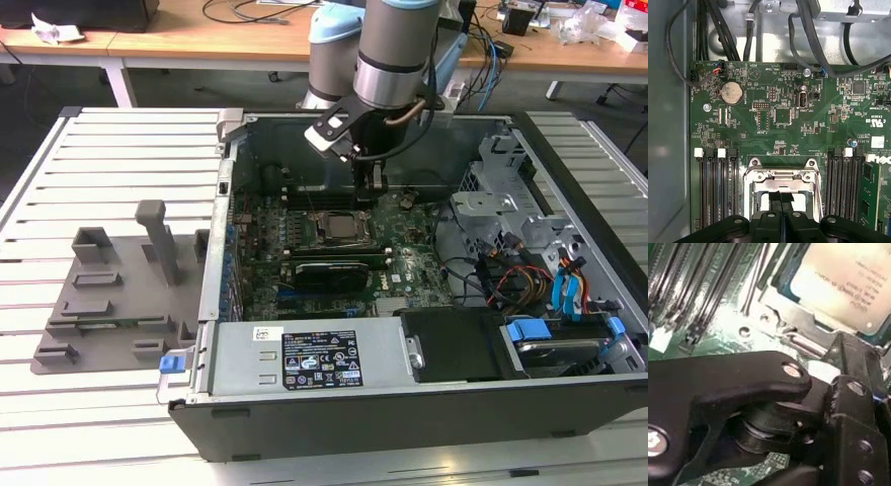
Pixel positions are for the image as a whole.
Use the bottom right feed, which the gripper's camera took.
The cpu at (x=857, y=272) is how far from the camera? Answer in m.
0.174 metres.
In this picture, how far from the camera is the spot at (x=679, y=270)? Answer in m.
0.187 metres.
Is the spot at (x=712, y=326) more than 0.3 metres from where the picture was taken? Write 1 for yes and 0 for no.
0
